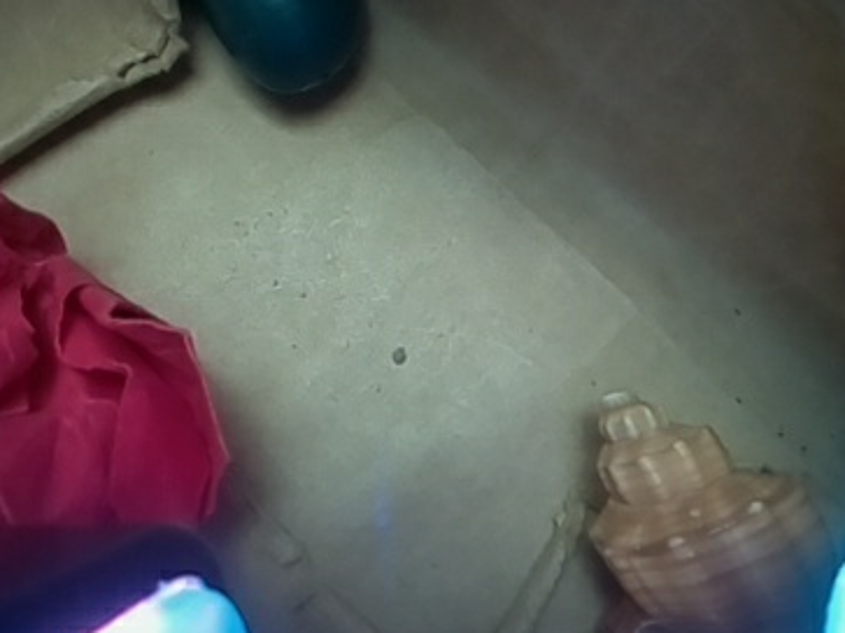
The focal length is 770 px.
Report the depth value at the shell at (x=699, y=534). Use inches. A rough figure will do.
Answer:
Approximately 4 inches.
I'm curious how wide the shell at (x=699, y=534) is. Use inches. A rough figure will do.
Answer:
Approximately 1 inch.
